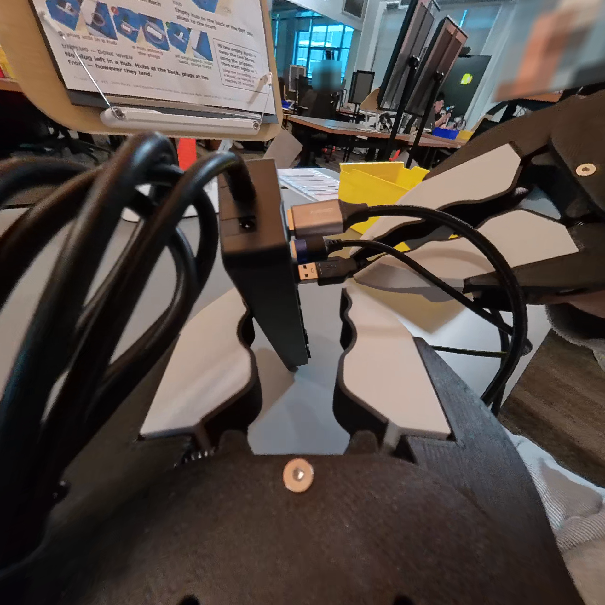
At what distance from the camera does the spot at 386,362 appear? No need to be exact. It's about 8cm away.
At what distance from the camera does the spot at 298,409 appear? No need to be exact. It's about 20cm away.
At what distance from the camera does the spot at 595,396 appear? No need to be exact. It's about 123cm away.
At what distance from the camera does the spot at 460,60 appear? No need to be exact. It's about 444cm away.
At what distance from the camera does the spot at 493,475 appear? No need to be exact. It's about 5cm away.
At what distance from the camera does the spot at 125,355 appear? No need to be exact. It's about 7cm away.
